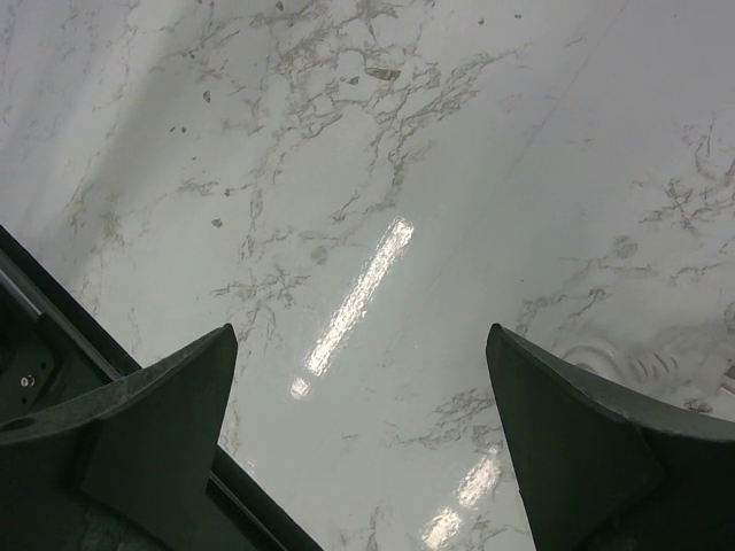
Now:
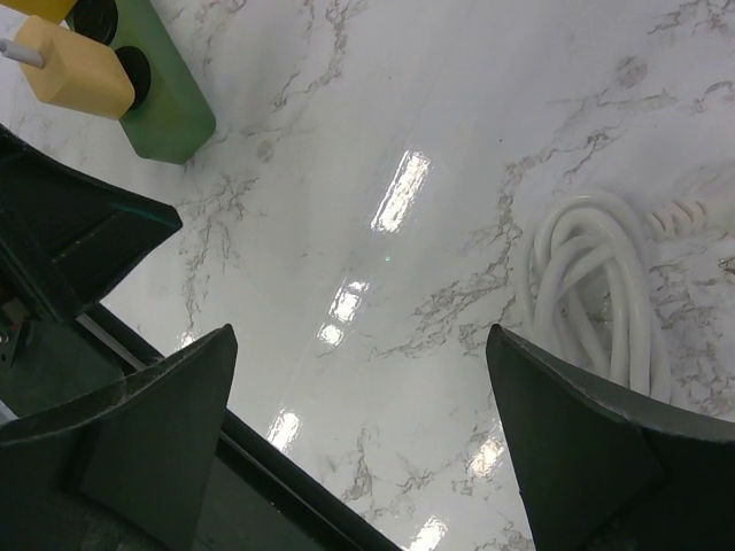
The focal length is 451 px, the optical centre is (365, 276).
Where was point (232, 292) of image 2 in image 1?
[270, 369]
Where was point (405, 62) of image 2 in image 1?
[450, 206]
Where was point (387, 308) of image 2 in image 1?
[412, 403]
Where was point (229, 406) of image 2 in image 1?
[251, 473]
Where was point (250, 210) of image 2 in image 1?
[299, 302]
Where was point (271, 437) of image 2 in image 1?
[288, 507]
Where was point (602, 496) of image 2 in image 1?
on the gripper
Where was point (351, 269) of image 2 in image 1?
[384, 365]
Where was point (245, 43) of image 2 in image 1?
[314, 164]
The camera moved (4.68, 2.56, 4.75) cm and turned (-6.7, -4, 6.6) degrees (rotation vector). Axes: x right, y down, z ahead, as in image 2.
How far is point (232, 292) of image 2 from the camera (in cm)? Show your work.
Match in image 1: (270, 369)
Lens distortion: small
With the camera's turn undone = (270, 369) rotated by (6.7, 4, -6.6) degrees = (312, 323)
Parallax in x = 312 − 232 = 80 px
Pixels from centre = 312 − 365 = -53 px
Depth = (focal length × move right − pixels from centre × move ahead) / parallax = (451 × 4.68 − (-53) × 4.75) / 80 = (2110.68 − (-251.75)) / 80 = 2362.43 / 80 = 29.5 cm
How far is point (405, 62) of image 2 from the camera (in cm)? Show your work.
Match in image 1: (450, 206)
Lens distortion: small
With the camera's turn undone = (450, 206) rotated by (6.7, 4, -6.6) degrees = (474, 138)
Parallax in y = 138 − 62 = 76 px
Pixels from centre = 138 − 276 = -138 px
Depth = (focal length × move down − pixels from centre × move ahead) / parallax = (451 × 2.56 − (-138) × 4.75) / 76 = (1154.56 − (-655.5)) / 76 = 1810.06 / 76 = 23.8 cm
